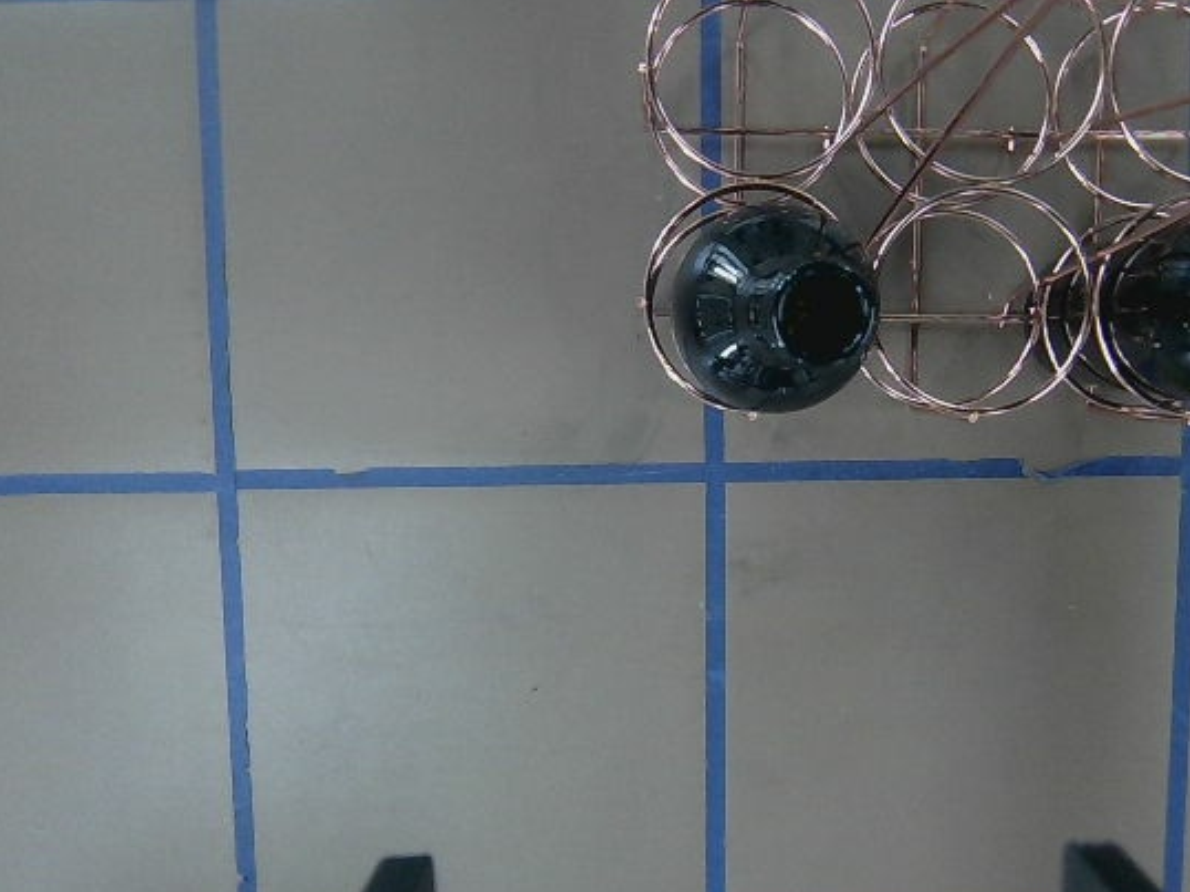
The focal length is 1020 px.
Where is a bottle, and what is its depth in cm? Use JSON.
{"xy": [773, 288], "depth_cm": 25.4}
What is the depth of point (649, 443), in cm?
50.4
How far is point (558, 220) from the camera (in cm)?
49.2
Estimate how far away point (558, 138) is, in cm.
48.8
